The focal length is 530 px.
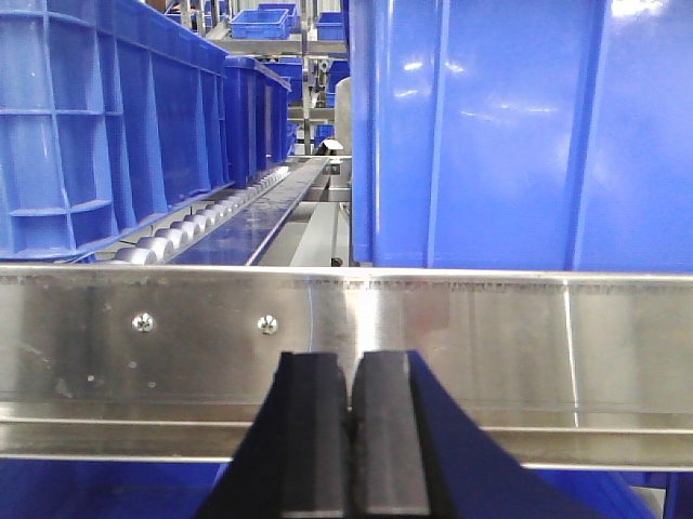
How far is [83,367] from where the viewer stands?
0.812 feet

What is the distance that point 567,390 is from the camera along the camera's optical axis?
0.250 metres

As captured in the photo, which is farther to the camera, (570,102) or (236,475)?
(570,102)

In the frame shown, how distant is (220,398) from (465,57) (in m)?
0.193

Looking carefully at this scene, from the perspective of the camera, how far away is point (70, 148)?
300mm

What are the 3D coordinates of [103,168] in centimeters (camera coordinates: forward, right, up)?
(32.8, -14.7, 4.6)

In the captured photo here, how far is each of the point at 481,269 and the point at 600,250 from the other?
66 millimetres

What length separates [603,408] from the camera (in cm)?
25.2

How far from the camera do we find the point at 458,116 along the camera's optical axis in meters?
0.251

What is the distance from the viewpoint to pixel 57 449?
0.828ft

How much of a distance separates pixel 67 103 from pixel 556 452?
1.012 ft

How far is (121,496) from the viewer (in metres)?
0.920

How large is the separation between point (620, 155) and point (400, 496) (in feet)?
0.758

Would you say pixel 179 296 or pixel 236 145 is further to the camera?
pixel 236 145

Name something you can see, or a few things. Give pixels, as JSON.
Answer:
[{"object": "roller track", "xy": [207, 222]}]

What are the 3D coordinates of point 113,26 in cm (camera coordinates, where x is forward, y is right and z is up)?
(32.7, -14.1, 13.2)

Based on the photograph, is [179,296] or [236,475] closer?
[236,475]

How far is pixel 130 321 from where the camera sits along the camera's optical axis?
0.247 m
